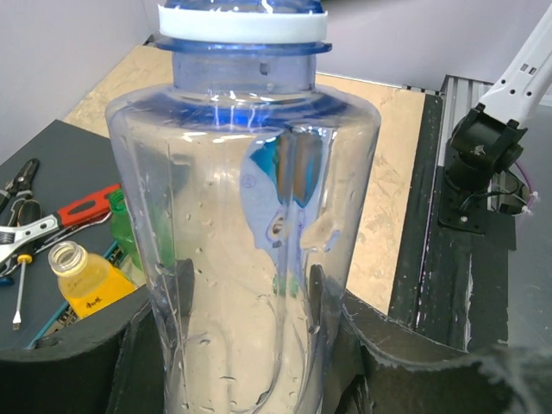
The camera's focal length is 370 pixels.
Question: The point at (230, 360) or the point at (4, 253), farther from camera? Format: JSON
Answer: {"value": "point at (4, 253)"}

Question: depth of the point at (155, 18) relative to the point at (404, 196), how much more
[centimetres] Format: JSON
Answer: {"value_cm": 30.9}

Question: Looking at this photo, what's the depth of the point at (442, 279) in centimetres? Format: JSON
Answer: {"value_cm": 53.0}

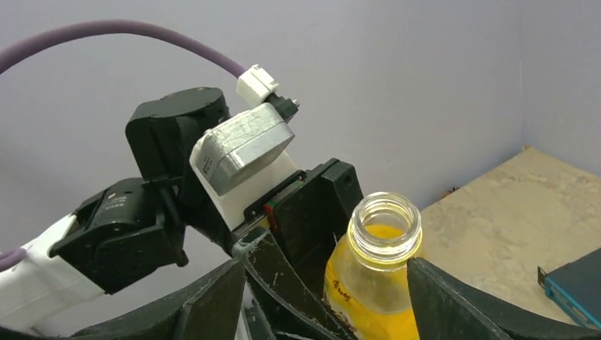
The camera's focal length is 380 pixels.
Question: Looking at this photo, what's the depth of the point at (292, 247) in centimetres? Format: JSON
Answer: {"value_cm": 24.0}

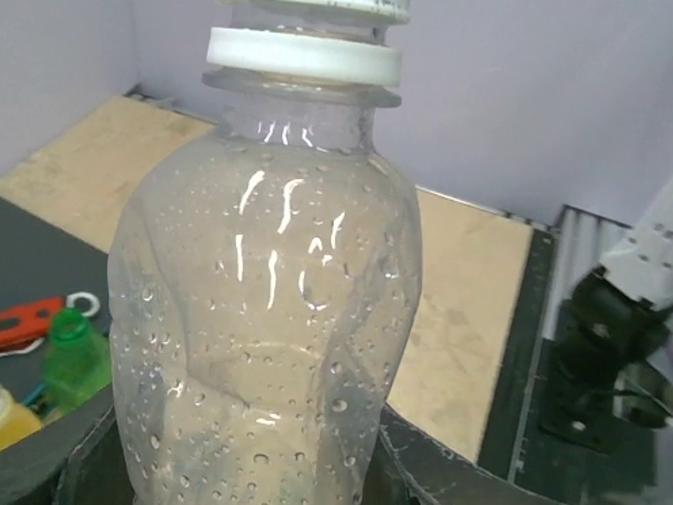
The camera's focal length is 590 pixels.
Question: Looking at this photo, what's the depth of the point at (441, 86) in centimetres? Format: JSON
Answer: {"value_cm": 83.9}

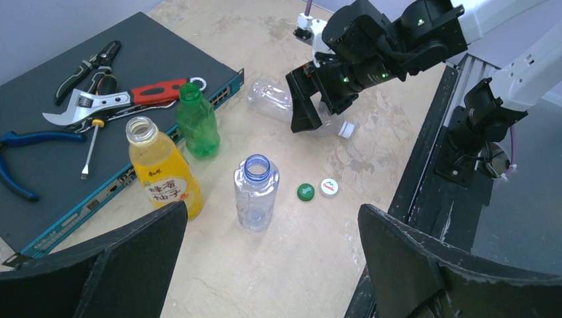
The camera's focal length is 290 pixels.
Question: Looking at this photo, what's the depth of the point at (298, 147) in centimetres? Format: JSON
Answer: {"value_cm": 55.8}

